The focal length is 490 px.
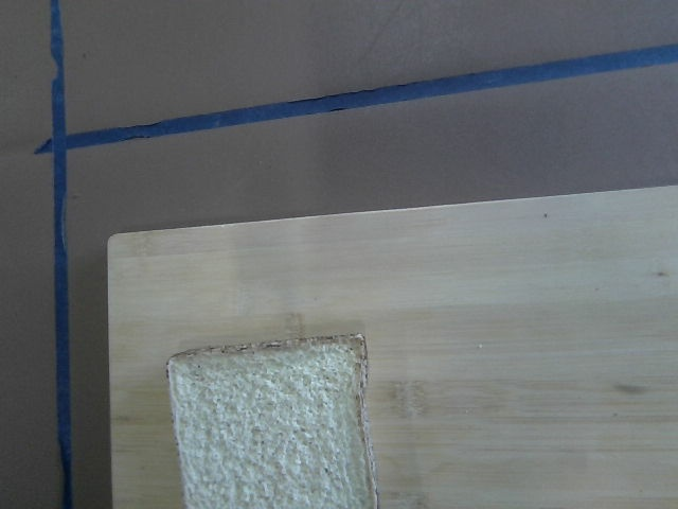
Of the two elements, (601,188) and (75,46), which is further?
(75,46)

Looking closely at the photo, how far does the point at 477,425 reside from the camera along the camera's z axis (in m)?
0.25

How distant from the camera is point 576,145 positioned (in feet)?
0.87

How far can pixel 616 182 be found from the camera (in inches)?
10.29

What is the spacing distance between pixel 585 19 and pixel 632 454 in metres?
0.23

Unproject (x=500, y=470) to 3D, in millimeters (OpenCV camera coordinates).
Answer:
(81, 110, 247)

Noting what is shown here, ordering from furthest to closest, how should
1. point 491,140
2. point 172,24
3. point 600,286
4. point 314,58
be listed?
1. point 172,24
2. point 314,58
3. point 491,140
4. point 600,286

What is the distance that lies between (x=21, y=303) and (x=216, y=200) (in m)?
0.15

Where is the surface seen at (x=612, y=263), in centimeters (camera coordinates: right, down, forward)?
(13.7, 0.5, 24.6)

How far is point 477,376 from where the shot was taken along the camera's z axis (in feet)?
0.83

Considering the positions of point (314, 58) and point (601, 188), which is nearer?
point (601, 188)

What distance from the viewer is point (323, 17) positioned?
300mm

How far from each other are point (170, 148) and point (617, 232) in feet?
0.86

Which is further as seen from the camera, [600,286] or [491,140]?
[491,140]

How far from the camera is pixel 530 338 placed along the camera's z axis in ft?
0.82

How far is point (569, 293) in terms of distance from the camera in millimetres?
248

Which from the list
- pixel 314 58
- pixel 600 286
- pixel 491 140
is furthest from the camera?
pixel 314 58

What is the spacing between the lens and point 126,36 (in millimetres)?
325

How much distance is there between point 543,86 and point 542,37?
0.03 metres

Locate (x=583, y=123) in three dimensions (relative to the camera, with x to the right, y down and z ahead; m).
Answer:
(0.132, -0.071, 0.267)

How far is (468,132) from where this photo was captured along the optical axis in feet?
0.91

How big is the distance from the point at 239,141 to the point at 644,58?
0.764 ft

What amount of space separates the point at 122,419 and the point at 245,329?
9.2cm
